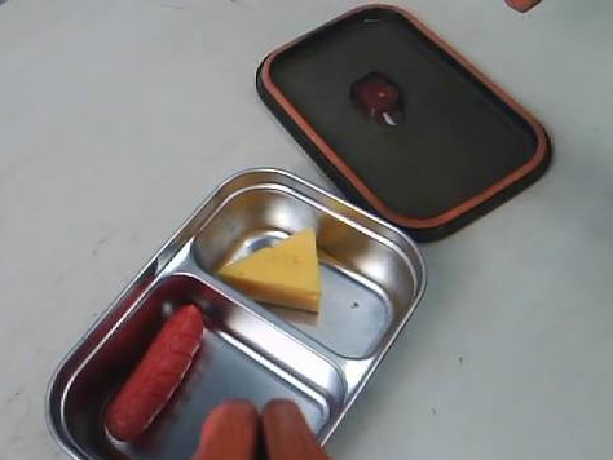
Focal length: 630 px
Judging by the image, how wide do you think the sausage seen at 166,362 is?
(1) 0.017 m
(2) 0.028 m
2
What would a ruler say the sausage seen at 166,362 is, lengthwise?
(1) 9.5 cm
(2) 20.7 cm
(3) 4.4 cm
1
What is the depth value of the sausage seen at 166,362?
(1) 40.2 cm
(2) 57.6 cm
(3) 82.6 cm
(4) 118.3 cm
1
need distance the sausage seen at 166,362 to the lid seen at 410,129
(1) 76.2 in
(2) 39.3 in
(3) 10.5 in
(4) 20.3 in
3
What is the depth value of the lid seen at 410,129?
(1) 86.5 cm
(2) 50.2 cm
2
